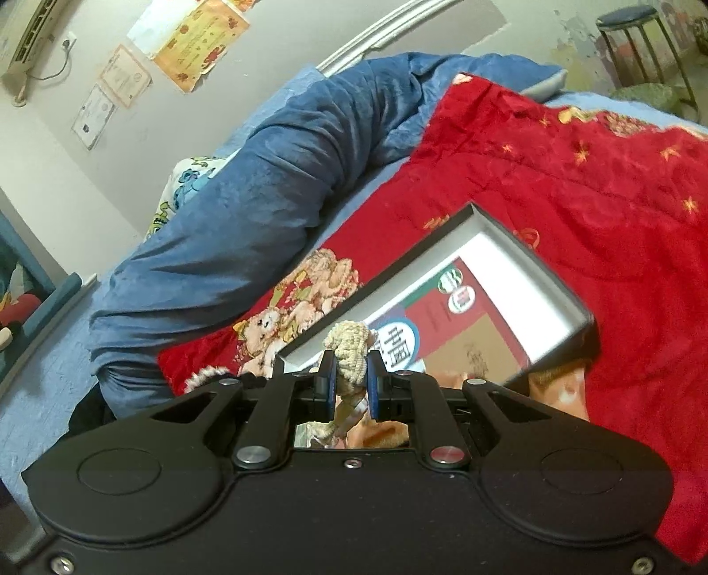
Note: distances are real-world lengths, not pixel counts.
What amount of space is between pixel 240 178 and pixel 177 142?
75.0cm

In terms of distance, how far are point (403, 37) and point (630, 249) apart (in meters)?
1.107

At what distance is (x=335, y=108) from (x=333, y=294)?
17.52 inches

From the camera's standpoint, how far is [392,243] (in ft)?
1.620

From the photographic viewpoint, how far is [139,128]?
42.59 inches

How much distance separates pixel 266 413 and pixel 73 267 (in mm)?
1381

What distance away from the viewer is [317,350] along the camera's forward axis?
0.419 m

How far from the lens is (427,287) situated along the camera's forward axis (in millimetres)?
353

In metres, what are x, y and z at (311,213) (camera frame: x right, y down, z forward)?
(-0.097, -0.157, 0.768)

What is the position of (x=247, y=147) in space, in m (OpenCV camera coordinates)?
(-0.239, -0.300, 0.682)

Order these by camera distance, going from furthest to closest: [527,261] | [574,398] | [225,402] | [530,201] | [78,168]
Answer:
1. [78,168]
2. [530,201]
3. [527,261]
4. [574,398]
5. [225,402]

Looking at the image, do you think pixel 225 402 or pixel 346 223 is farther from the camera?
pixel 346 223

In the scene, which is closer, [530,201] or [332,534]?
[332,534]

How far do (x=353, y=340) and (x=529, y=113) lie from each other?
1.601 ft

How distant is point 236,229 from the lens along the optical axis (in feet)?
2.212

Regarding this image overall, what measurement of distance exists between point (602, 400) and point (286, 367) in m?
0.370

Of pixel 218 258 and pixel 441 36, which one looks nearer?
pixel 218 258

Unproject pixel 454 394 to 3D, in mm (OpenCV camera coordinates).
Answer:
(30, 34, 91)

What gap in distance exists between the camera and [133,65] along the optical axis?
3.038ft

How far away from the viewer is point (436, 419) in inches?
2.75

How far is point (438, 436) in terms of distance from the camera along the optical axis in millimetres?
63

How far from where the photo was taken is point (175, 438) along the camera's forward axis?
0.056 meters

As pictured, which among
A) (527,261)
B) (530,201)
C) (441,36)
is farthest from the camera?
(441,36)
